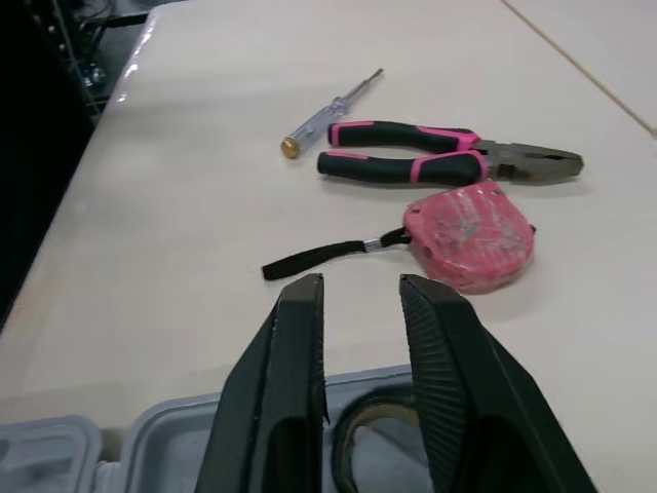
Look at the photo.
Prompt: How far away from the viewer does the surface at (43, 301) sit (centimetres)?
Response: 20.5

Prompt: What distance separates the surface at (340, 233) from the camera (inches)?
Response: 8.7

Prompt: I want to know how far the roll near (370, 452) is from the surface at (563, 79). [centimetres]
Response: 31.1

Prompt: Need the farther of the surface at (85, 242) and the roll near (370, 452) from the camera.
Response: surface at (85, 242)

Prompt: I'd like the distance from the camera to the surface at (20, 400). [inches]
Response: 6.7

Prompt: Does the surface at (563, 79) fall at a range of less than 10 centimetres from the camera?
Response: no

